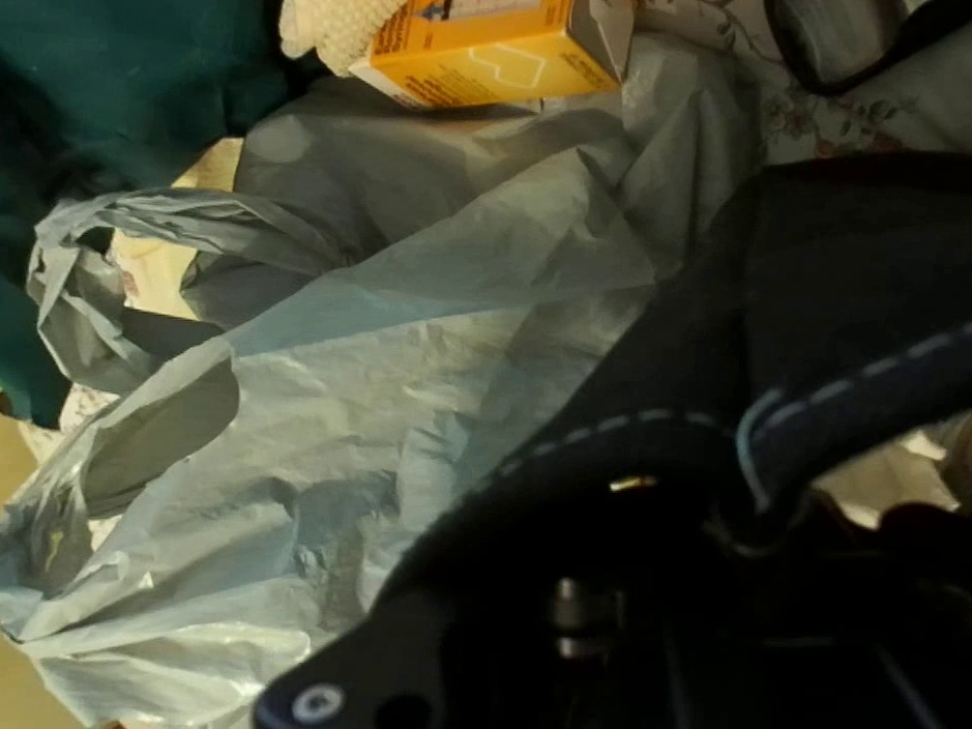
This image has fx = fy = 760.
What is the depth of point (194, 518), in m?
0.26
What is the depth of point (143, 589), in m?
0.26
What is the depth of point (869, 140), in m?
0.31
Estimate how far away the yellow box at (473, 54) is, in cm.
36.0
